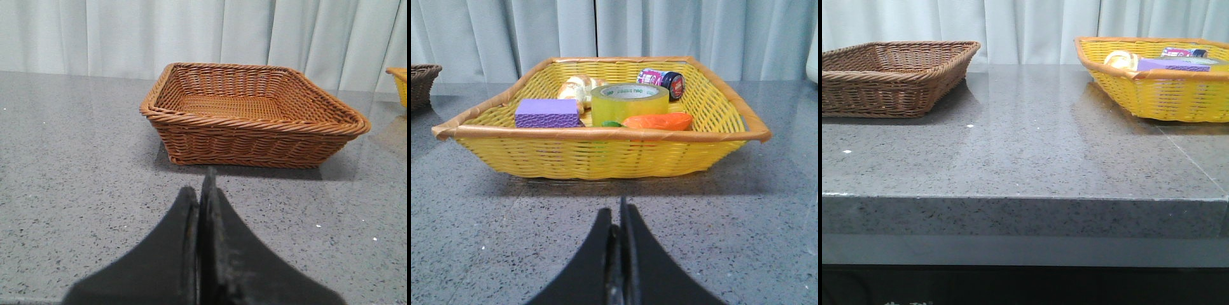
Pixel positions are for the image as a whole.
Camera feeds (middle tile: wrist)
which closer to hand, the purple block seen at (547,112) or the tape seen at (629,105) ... The purple block
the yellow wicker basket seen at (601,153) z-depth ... 0.279 meters
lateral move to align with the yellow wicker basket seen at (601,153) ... Left: 0.013 meters
